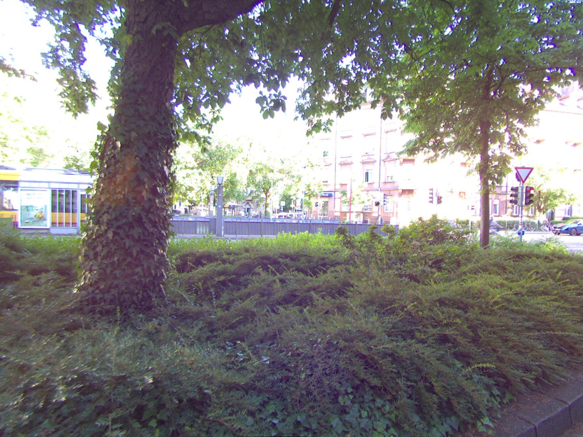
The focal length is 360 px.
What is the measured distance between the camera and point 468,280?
456 centimetres

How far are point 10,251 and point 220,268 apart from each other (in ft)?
10.5

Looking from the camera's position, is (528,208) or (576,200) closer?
(576,200)

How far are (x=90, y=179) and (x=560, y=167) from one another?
53646 millimetres

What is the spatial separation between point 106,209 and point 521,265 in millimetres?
6071

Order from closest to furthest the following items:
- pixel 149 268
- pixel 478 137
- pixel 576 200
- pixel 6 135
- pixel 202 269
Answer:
pixel 149 268 → pixel 202 269 → pixel 478 137 → pixel 6 135 → pixel 576 200

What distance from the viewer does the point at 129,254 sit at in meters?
3.31

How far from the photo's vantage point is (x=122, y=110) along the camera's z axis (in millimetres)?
3320

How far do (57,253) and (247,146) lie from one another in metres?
32.8

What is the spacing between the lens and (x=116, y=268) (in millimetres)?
3268

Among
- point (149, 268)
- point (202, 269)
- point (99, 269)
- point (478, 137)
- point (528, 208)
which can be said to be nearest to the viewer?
point (99, 269)

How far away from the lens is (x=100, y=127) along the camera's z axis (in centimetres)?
349

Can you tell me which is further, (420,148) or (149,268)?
(420,148)

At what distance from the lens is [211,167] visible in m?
37.4

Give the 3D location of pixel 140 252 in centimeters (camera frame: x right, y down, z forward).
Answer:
(-144, 32, 339)

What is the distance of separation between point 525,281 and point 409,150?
861cm

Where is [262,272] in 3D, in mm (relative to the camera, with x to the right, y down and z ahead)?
(-397, 691, 4762)

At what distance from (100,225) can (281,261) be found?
8.76 ft

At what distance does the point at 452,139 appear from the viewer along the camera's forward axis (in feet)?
30.1

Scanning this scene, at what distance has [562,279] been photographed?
5.17 m

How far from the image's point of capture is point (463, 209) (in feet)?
155

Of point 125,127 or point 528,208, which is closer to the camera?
point 125,127

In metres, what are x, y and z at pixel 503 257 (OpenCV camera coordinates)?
(3.98, 0.70, 6.89)
